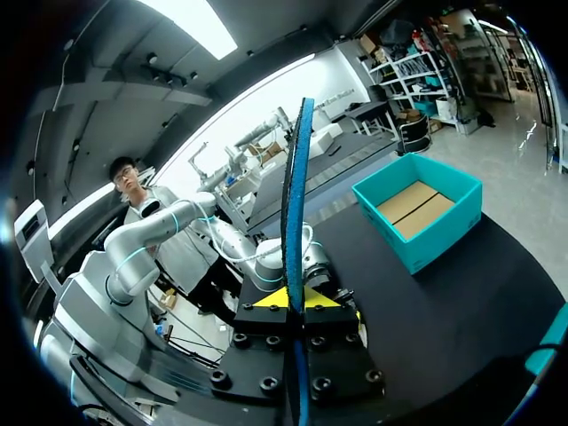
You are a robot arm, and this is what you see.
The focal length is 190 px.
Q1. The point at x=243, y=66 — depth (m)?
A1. It's 3.25 m away.

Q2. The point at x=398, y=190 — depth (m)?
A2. It's 0.69 m away.

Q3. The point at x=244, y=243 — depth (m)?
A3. It's 0.63 m away.

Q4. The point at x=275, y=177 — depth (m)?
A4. It's 2.22 m away.

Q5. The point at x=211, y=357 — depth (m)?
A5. It's 1.47 m away.

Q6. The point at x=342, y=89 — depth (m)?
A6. It's 3.61 m away.

